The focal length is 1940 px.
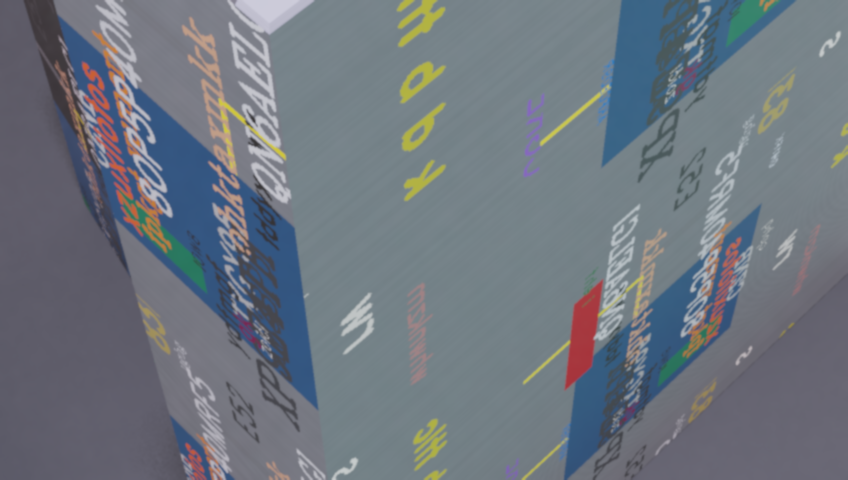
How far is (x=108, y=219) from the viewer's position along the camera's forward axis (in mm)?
538

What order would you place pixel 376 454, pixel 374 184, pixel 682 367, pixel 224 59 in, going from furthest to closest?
pixel 682 367
pixel 376 454
pixel 374 184
pixel 224 59

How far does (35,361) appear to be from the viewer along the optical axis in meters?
0.54

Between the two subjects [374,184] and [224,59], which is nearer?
[224,59]

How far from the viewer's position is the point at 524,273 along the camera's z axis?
0.36m

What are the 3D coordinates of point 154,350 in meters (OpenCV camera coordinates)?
(-0.054, 0.022, 0.391)

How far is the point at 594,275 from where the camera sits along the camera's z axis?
389mm

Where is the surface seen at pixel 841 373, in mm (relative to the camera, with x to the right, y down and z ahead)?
(116, 37, 537)

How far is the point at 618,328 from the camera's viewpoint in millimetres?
424

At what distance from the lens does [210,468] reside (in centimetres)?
42.1

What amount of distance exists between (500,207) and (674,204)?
7.8 cm

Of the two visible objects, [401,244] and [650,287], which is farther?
[650,287]

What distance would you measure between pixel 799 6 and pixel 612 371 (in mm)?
104

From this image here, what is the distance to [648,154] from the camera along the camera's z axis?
0.37m

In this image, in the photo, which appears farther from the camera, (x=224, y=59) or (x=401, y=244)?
(x=401, y=244)

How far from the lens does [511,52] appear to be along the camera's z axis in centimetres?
29.4

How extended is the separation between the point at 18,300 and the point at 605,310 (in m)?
0.21

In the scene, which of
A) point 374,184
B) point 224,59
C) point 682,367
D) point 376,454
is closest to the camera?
point 224,59

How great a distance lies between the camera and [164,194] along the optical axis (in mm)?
316

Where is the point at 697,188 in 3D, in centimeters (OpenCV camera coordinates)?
(5.7, -1.1, 40.2)

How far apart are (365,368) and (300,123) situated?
0.268 feet

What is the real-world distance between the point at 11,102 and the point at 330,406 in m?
0.29

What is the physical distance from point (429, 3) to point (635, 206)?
12.6 cm
